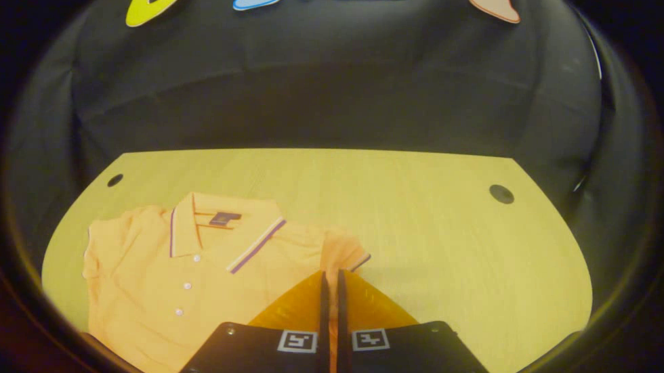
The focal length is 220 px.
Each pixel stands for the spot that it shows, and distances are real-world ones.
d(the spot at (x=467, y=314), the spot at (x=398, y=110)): 39 centimetres.
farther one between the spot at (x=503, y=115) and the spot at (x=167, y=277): The spot at (x=503, y=115).
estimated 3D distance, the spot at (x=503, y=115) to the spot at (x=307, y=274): 51 centimetres.
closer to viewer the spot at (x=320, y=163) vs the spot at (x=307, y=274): The spot at (x=307, y=274).
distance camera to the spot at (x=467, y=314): 15 centimetres.
